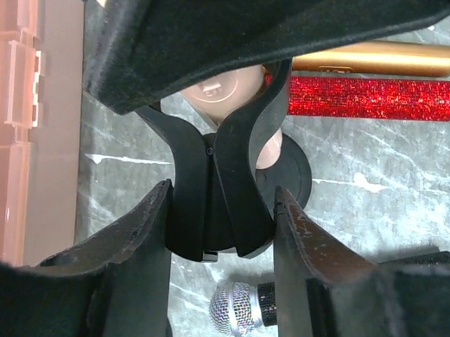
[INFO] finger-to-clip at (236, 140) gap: 3.1 cm
